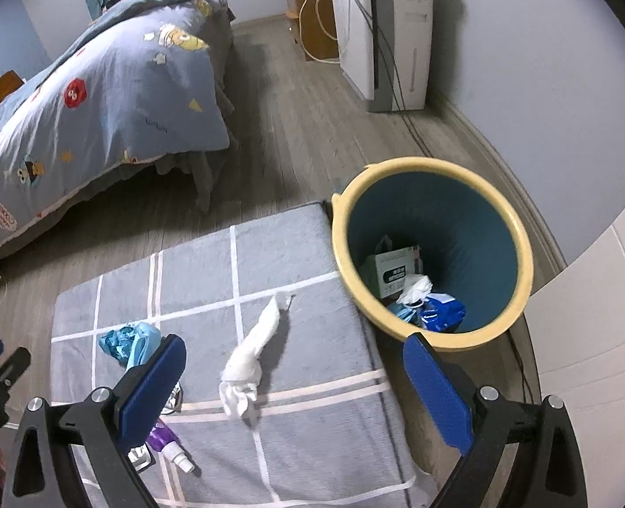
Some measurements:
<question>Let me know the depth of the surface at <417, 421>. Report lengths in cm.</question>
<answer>The estimated depth of the surface at <417, 421> from the camera is 40.1 centimetres.</answer>
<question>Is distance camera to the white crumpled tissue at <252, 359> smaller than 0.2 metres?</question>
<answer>no</answer>
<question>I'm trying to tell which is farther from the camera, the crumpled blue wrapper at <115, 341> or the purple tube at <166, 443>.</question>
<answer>Out of the crumpled blue wrapper at <115, 341> and the purple tube at <166, 443>, the one further from the camera is the crumpled blue wrapper.</answer>
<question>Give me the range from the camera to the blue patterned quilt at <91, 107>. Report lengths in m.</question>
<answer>In this image, the depth of the blue patterned quilt at <91, 107> is roughly 0.405 metres.</answer>
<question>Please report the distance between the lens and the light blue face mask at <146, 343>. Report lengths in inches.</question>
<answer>The camera sees the light blue face mask at <146, 343> at a depth of 9.7 inches.</answer>
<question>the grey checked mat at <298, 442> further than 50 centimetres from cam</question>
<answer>no</answer>
